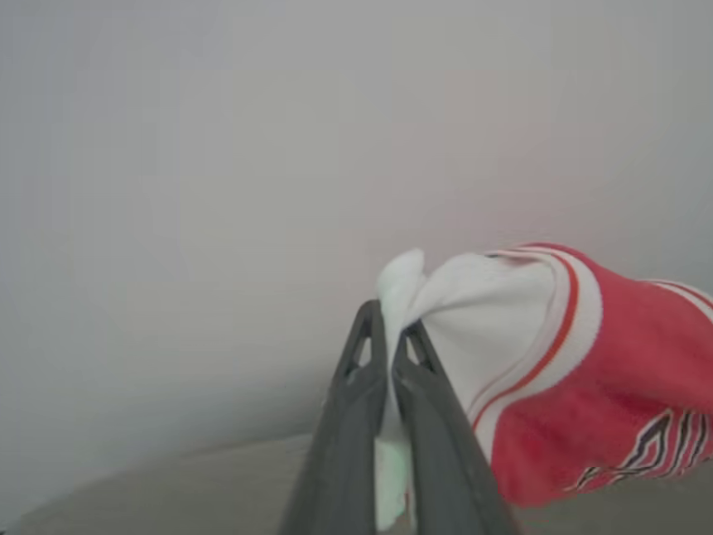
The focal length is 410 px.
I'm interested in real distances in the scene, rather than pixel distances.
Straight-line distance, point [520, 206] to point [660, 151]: 135 millimeters.
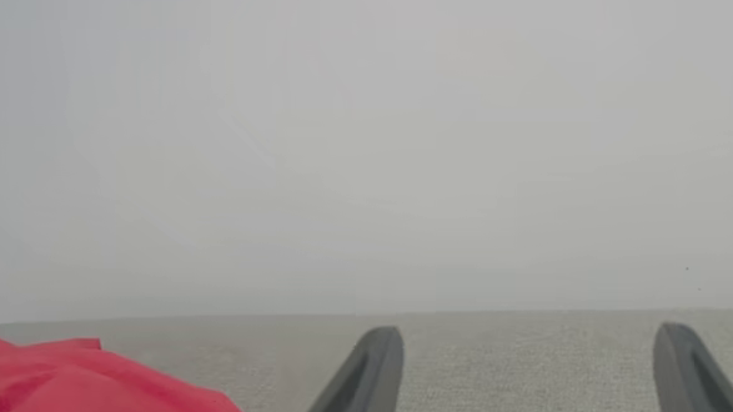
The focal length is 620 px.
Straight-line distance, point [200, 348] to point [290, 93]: 254 millimeters.
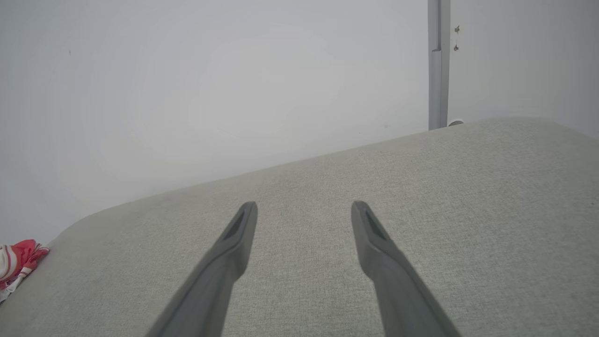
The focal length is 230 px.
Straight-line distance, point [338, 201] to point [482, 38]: 547 millimeters.
